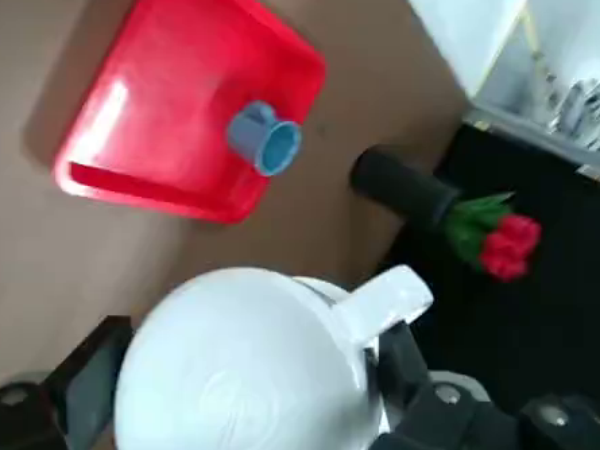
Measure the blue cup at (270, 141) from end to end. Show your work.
Actual span ≈ 9.3 cm
Opposite edges: (238, 114), (292, 160)
Apparent span = √((292 - 238)² + (160 - 114)²) = 71 px
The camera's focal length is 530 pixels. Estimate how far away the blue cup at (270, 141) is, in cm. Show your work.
Distance from the camera = focal length × actual span / apparent span = 530 × 9.3 / 71 = 69.4 cm
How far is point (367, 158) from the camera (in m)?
1.003
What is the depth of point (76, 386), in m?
0.109
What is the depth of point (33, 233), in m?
0.533
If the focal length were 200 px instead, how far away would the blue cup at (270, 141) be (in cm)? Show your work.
Distance from the camera = focal length × actual span / apparent span = 200 × 9.3 / 71 = 26.2 cm
